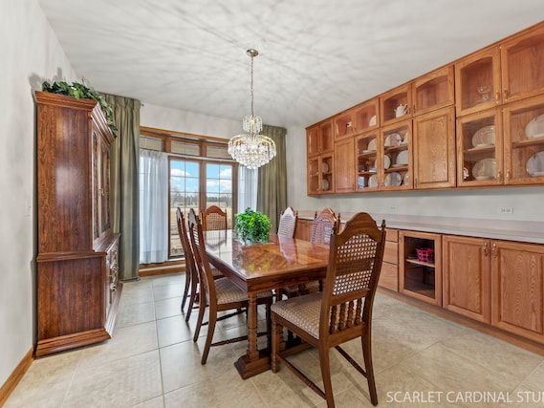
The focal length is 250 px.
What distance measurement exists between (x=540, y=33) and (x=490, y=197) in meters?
1.49

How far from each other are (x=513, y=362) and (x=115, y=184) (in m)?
4.57

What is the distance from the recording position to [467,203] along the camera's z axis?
2.82 metres

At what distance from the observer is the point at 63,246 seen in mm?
1998

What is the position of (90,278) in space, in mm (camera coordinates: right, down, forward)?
(-1490, 613, 2083)

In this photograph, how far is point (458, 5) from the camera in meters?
1.90

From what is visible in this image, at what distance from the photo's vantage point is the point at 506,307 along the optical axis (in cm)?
201

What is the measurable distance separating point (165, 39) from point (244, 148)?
123 centimetres

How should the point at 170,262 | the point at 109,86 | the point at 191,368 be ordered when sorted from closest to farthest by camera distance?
the point at 191,368
the point at 109,86
the point at 170,262

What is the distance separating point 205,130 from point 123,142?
1.26 meters

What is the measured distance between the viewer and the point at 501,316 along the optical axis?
204 centimetres

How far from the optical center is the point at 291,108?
4025mm

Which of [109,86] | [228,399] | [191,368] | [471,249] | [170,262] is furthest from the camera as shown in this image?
[170,262]

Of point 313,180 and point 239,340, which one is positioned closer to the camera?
point 239,340

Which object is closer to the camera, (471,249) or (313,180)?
(471,249)

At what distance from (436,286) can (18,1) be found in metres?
4.11

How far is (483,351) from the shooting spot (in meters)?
1.92

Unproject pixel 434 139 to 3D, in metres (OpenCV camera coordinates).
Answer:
(1.88, -0.74, 2.83)

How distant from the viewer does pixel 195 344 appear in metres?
2.06

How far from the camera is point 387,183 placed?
3.45 metres

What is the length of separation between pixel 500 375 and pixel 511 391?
0.16m

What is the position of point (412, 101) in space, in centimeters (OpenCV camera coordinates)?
(174, -127, 305)
